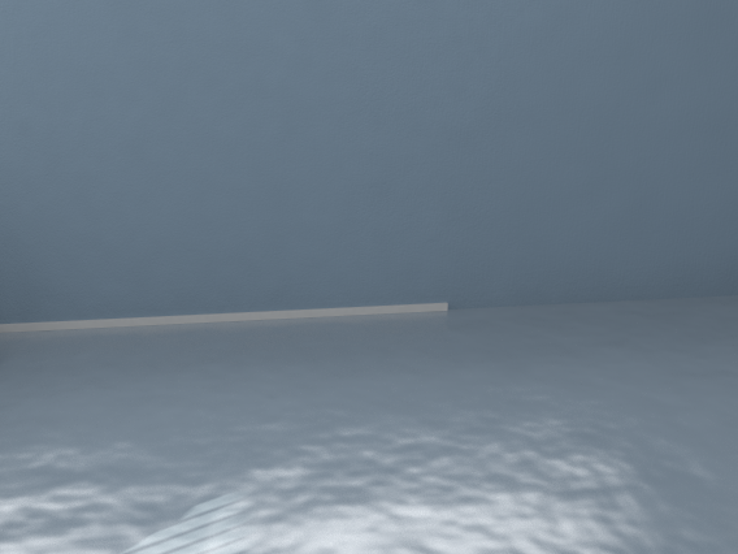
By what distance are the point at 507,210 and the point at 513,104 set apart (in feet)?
2.18

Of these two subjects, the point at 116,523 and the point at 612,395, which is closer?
the point at 116,523

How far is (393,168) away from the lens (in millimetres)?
7062

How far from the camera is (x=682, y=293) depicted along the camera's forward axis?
305 inches

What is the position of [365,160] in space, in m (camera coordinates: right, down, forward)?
(-0.02, -0.70, 7.01)

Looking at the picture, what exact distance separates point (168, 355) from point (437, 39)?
2429 mm

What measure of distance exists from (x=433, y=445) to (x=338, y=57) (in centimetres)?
239

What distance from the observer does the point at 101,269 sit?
6930 millimetres

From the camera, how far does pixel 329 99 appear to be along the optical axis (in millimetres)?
6835

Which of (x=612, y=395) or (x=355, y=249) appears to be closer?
(x=612, y=395)

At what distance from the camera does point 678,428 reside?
603 centimetres

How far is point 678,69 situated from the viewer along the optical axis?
23.6ft

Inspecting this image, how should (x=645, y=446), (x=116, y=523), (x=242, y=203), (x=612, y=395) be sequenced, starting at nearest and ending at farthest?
(x=116, y=523) < (x=645, y=446) < (x=612, y=395) < (x=242, y=203)

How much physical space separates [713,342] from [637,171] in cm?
118

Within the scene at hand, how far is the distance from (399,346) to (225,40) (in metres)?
2.05

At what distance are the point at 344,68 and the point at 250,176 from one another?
847 millimetres

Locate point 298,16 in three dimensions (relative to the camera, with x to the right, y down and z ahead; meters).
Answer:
(-0.41, -1.49, 6.63)

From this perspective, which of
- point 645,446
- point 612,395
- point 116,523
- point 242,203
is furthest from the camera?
point 242,203

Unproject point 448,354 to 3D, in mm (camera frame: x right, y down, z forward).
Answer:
(470, 458, 6820)

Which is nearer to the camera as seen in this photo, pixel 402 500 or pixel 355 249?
pixel 402 500

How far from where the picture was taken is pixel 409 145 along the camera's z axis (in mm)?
7029

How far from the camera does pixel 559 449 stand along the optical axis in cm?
579

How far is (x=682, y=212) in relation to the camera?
754cm
